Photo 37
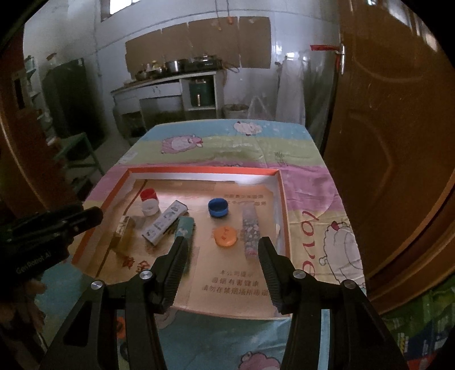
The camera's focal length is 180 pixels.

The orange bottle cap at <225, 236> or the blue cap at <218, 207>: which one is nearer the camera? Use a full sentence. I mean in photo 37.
Between the orange bottle cap at <225, 236> and the blue cap at <218, 207>, the lens is nearest to the orange bottle cap.
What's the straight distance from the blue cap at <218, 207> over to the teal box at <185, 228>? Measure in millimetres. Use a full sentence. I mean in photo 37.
The straight-line distance between the blue cap at <218, 207> and the teal box at <185, 228> is 58 millimetres.
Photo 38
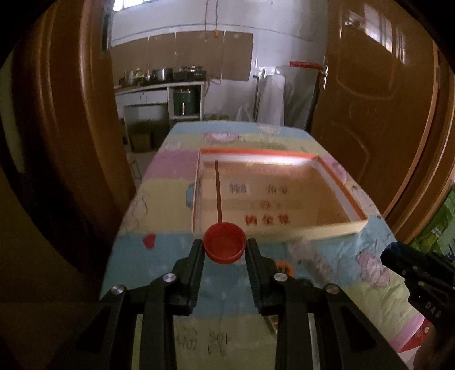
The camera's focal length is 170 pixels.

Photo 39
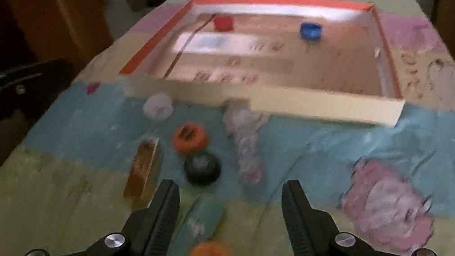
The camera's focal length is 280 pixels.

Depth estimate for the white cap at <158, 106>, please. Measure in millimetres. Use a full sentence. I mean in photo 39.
Relative to the camera, the white cap at <158, 106> sits at a depth of 280 millimetres.
